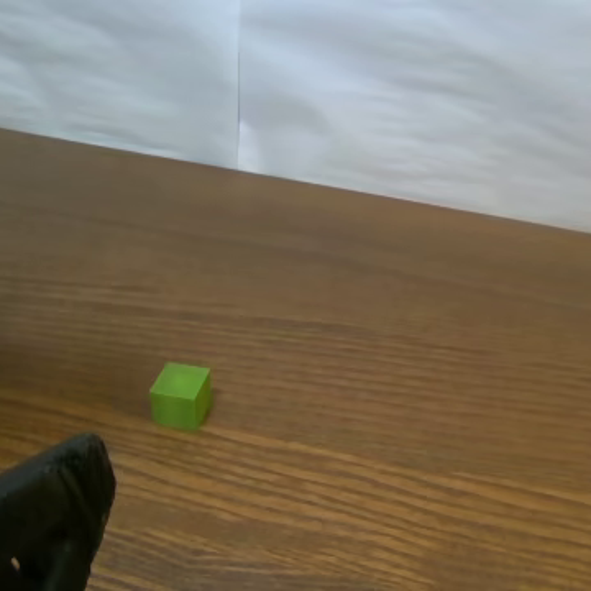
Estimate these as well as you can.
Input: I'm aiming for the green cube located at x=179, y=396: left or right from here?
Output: For the green cube located at x=179, y=396, it's left.
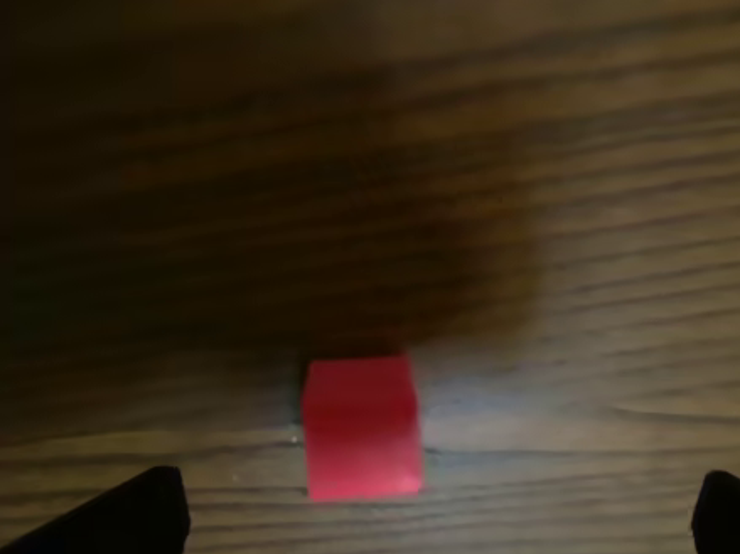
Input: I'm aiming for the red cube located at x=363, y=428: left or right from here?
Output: For the red cube located at x=363, y=428, it's left.
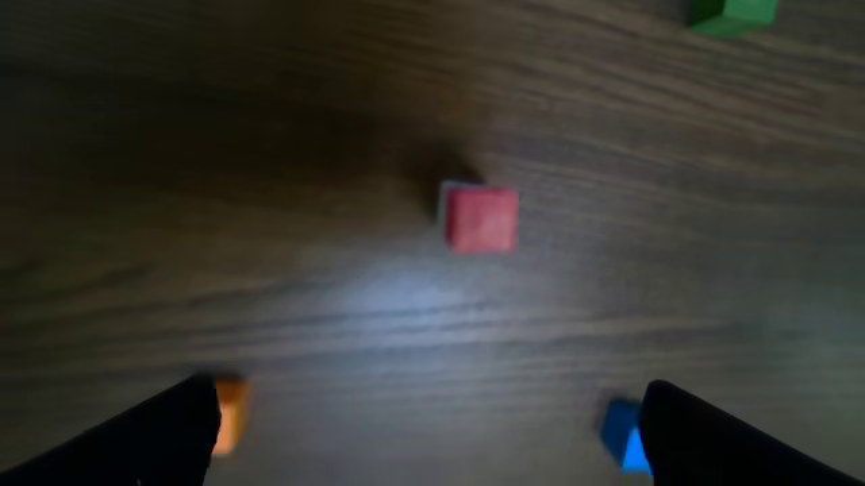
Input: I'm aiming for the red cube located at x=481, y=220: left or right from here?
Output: For the red cube located at x=481, y=220, it's right.
